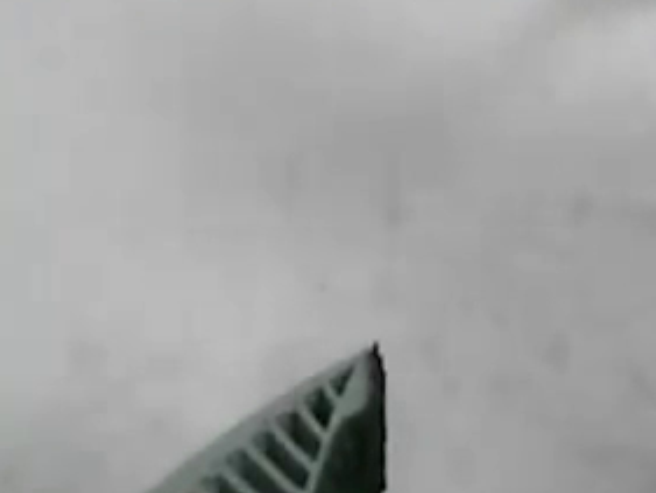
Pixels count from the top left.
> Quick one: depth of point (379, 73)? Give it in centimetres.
~26 cm
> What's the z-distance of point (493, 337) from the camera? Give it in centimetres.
~22 cm
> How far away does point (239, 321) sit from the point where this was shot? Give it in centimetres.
~24 cm
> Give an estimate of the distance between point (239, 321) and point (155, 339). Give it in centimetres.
~2 cm
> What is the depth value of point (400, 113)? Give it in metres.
~0.25 m
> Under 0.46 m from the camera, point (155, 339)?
yes
